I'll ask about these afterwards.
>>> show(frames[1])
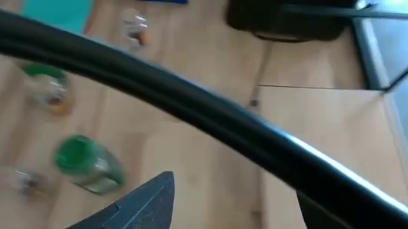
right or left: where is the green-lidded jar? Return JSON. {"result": "left"}
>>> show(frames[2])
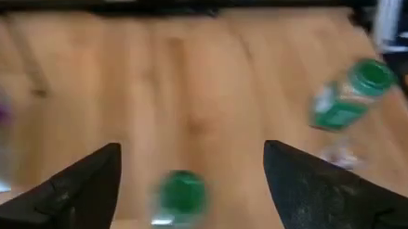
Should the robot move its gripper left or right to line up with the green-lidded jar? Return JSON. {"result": "right"}
